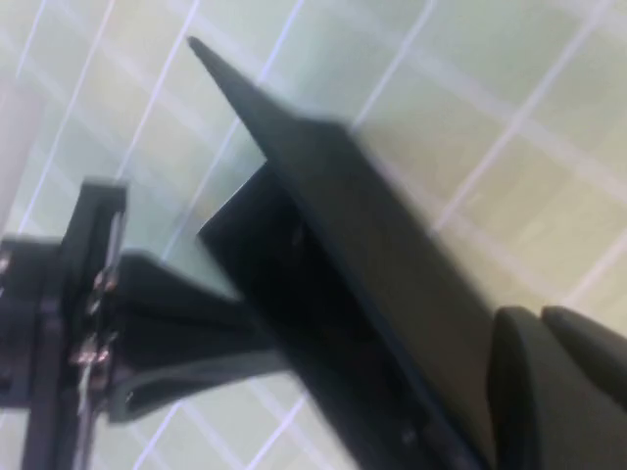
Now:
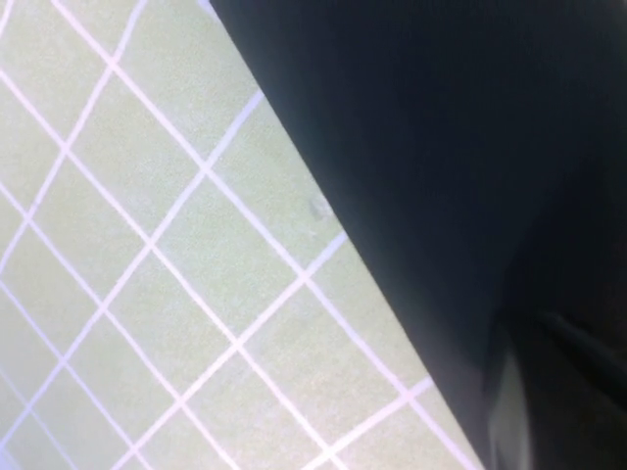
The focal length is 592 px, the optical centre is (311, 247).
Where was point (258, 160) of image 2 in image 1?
hidden
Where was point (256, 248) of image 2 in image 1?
[250, 404]
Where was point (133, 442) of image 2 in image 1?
out of view
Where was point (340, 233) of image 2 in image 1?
[305, 392]
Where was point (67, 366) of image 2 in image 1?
out of view
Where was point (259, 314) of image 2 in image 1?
[255, 455]
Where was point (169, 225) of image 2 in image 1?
hidden
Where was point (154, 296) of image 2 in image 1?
[182, 442]
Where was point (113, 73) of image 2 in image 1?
hidden
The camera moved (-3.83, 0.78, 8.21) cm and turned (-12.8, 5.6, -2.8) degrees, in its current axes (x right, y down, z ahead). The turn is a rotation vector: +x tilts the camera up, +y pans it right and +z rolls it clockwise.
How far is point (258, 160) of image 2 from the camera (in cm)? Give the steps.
In image 1: hidden, so can't triangulate
Depth: about 18.4 cm
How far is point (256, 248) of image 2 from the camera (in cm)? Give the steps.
In image 1: (250, 404)
Lens distortion: small
With the camera's turn undone = (250, 404) rotated by (12.8, -5.6, 2.8) degrees = (189, 265)
Disparity in x = 189 - 256 = -67 px
Pixels from centre = 189 - 311 = -122 px
Depth = (focal length * move right - pixels from centre * move ahead) / disparity = (592 * (-3.83) - (-122) * 8.21) / (-67) = (-2267.36 - (-1001.62)) / (-67) = -1265.74 / (-67) = 18.9 cm
